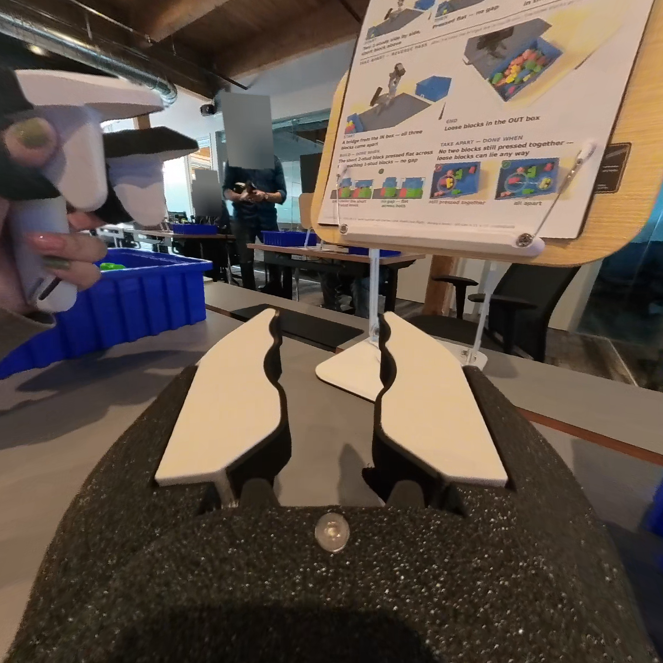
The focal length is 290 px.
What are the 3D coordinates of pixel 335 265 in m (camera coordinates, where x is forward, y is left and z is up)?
(1.909, -0.032, 0.436)

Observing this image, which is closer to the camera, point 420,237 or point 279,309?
point 420,237

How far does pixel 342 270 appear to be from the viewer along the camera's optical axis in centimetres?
186.9

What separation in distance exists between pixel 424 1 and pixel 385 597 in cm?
51.2

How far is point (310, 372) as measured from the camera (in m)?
0.35

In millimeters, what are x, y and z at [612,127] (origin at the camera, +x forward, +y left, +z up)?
(234, -230, 167)

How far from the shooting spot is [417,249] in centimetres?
31.9

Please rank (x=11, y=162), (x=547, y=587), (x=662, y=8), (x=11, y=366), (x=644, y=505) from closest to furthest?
1. (x=547, y=587)
2. (x=11, y=162)
3. (x=644, y=505)
4. (x=662, y=8)
5. (x=11, y=366)

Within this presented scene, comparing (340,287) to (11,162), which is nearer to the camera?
(11,162)

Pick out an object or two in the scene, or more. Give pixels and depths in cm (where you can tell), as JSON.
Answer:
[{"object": "green block", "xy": [111, 266]}, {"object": "table", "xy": [102, 418], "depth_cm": 25.3}, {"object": "person", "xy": [254, 200], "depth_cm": 273.6}]

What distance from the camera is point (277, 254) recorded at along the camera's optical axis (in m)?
2.24

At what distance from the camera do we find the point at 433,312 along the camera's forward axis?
2452 mm

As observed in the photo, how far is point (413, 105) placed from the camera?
1.065 ft

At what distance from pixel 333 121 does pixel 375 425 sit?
1.440ft

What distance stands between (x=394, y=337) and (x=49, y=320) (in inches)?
9.71

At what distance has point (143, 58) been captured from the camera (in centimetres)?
406.9

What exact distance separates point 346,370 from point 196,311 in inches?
11.64

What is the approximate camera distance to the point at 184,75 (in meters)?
4.62
